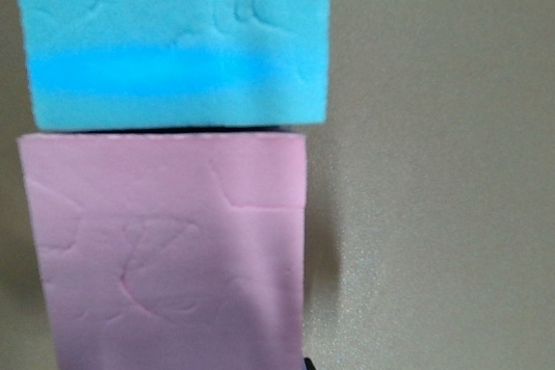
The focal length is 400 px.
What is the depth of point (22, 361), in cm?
16.2
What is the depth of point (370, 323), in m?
0.161
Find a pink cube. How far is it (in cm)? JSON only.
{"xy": [166, 261], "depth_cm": 9.2}
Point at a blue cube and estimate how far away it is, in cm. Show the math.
Pixel: (177, 49)
Edges: (25, 53), (327, 53)
Size in the image = 327 − 25 = 302 px
Actual size ≈ 6.0 cm
Distance from the camera = focal length × actual size ÷ size in the image = 400 × 6.0 ÷ 302 = 7.9 cm
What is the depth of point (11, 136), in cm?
13.7
